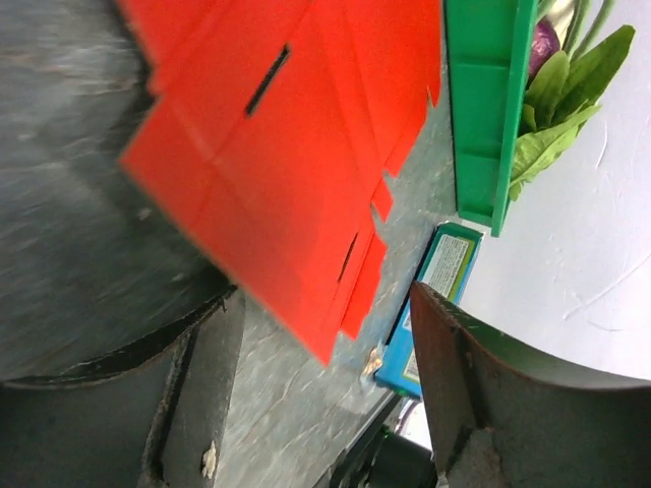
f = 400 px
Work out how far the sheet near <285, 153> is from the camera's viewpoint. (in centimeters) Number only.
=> 15.7
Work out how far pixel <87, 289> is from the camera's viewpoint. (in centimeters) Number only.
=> 10.1
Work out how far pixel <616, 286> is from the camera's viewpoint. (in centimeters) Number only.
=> 58.4
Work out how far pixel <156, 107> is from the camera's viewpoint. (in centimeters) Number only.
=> 10.2
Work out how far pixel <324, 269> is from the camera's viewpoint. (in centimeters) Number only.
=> 21.8
